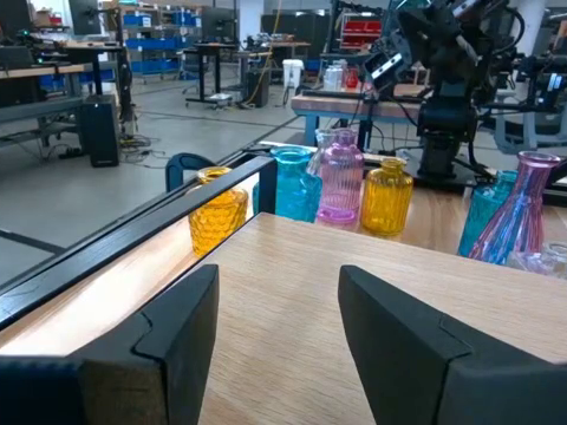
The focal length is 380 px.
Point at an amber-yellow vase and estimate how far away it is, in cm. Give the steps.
Location: (386, 195)
Edge pixels: (364, 193), (408, 199)
Span in the image = sqrt((408 - 364)**2 + (199 - 193)**2) = 44 px
True span ~ 5.9 cm
Distance from the camera = focal length * true span / span in the image = 380 * 5.9 / 44 = 51.0 cm
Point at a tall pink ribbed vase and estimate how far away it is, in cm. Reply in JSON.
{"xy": [513, 231], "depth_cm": 37.4}
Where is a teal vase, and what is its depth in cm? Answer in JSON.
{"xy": [298, 184], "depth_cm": 41.7}
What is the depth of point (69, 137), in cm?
403.3
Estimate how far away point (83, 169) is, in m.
3.47
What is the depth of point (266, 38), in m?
5.93
